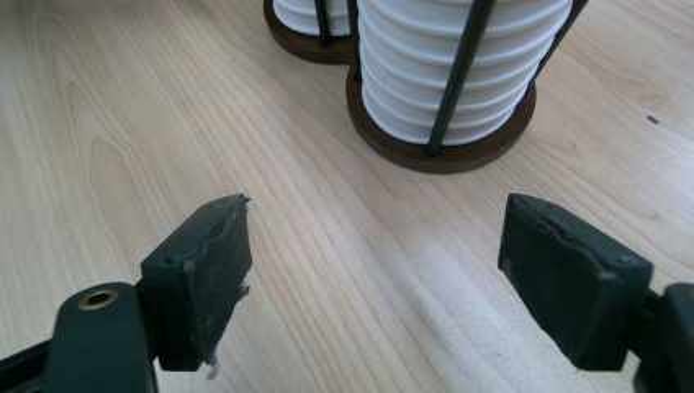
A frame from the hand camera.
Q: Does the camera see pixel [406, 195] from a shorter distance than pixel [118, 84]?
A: yes
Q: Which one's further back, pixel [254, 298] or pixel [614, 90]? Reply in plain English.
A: I'd go with pixel [614, 90].
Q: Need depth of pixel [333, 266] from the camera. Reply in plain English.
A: Looks like 178 millimetres.
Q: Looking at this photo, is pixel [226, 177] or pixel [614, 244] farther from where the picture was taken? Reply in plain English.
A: The more distant is pixel [226, 177].
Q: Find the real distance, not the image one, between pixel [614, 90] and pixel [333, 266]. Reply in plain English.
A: I'd say 192 millimetres.
